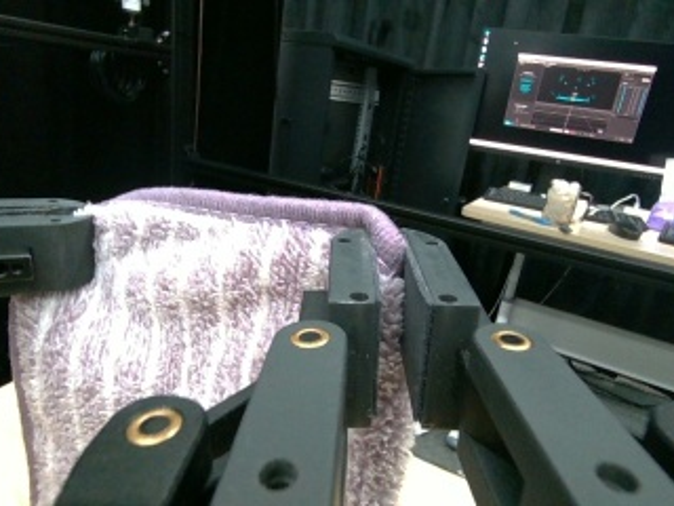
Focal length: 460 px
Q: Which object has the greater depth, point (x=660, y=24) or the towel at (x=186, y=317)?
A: Point (x=660, y=24).
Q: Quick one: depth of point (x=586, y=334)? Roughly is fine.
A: About 150 cm.
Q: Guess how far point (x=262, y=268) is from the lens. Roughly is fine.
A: About 13 cm.
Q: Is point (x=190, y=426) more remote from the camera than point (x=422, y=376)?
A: No.
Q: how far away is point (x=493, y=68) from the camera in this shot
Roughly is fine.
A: About 143 cm.
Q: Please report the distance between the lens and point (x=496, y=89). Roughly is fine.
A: About 144 cm.
